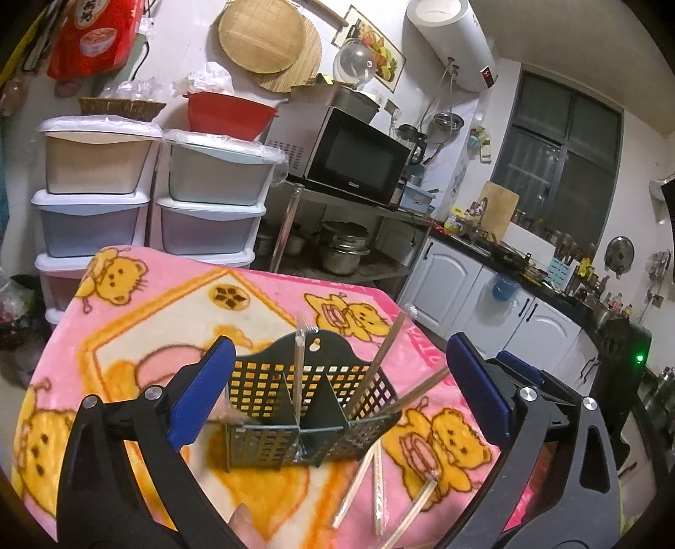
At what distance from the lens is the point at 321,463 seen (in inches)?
10.11

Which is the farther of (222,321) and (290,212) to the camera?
(290,212)

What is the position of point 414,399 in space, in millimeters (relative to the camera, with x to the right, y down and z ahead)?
(77, 130, 229)

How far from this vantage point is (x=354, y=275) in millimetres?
1280

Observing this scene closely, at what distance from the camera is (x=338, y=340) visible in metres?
0.264

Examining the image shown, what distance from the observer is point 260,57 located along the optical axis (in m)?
0.707

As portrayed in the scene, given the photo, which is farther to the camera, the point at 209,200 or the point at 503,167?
the point at 503,167

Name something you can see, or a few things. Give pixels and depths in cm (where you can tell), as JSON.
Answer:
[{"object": "pink bear blanket", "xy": [139, 321], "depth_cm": 33.8}, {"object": "dark perforated utensil caddy", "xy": [304, 406]}]

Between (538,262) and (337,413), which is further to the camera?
(538,262)

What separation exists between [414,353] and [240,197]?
0.617 metres

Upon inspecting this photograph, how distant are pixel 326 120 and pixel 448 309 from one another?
4.695 ft

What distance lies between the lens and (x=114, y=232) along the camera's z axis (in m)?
0.478

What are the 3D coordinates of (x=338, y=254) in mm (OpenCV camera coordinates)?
(6, -63, 1145)

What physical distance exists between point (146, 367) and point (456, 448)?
0.499 m

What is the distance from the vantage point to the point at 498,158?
1.807 metres

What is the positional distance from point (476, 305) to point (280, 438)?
1.640 metres

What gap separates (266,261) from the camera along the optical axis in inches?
42.71

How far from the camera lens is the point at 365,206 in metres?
1.031
